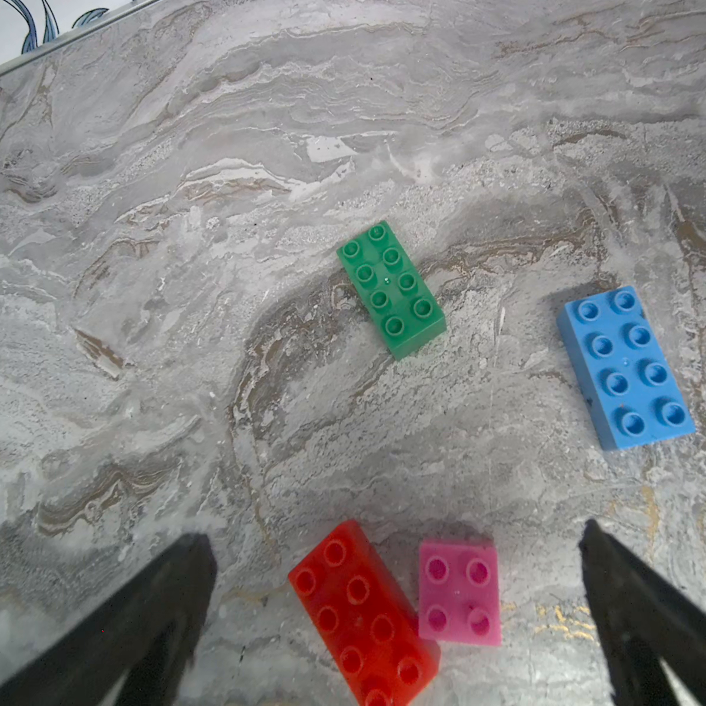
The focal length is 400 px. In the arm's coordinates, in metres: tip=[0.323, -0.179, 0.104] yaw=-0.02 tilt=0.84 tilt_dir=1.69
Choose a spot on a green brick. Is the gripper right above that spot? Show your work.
Green brick: pixel (395, 295)
Going straight down, the gripper lands at: (430, 526)
Offset right in the picture: about -0.013 m
Offset up in the picture: about 0.103 m
Picture right, in the arm's axes = (cos(yaw), sin(yaw)) = (cos(-0.02), sin(-0.02)) = (1.000, -0.020)
Picture up, in the arm's axes = (-sin(yaw), cos(yaw)) = (0.020, 1.000)
Move = offset right * picture right + offset up * picture up = -0.013 * (1.000, -0.020) + 0.103 * (0.020, 1.000) = (-0.011, 0.103) m
Goal = tip + move = (0.323, -0.179) + (-0.011, 0.103) = (0.312, -0.076) m
Length of the move = sqrt((-0.011)^2 + 0.103^2) = 0.104 m
Lined up (within 0.02 m)? 0.104 >= 0.02, so no
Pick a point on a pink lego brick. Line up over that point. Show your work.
Pink lego brick: pixel (458, 611)
Going straight down, the gripper lands at: (430, 526)
Offset right in the picture: about 0.012 m
Offset up in the picture: about -0.028 m
Picture right, in the arm's axes = (cos(yaw), sin(yaw)) = (cos(-0.02), sin(-0.02)) = (1.000, -0.020)
Picture up, in the arm's axes = (-sin(yaw), cos(yaw)) = (0.020, 1.000)
Move = offset right * picture right + offset up * picture up = 0.012 * (1.000, -0.020) + (-0.028) * (0.020, 1.000) = (0.011, -0.028) m
Goal = tip + move = (0.323, -0.179) + (0.011, -0.028) = (0.334, -0.207) m
Length of the move = sqrt(0.011^2 + (-0.028)^2) = 0.030 m
Lined up to begin with (within 0.02 m)? 0.030 >= 0.02, so no
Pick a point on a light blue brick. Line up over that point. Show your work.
Light blue brick: pixel (635, 400)
Going straight down, the gripper lands at: (430, 526)
Offset right in the picture: about 0.090 m
Offset up in the picture: about 0.047 m
Picture right, in the arm's axes = (cos(yaw), sin(yaw)) = (cos(-0.02), sin(-0.02)) = (1.000, -0.020)
Picture up, in the arm's axes = (-sin(yaw), cos(yaw)) = (0.020, 1.000)
Move = offset right * picture right + offset up * picture up = 0.090 * (1.000, -0.020) + 0.047 * (0.020, 1.000) = (0.091, 0.045) m
Goal = tip + move = (0.323, -0.179) + (0.091, 0.045) = (0.414, -0.134) m
Length of the move = sqrt(0.091^2 + 0.045^2) = 0.102 m
Lined up to begin with (within 0.02 m)? 0.102 >= 0.02, so no
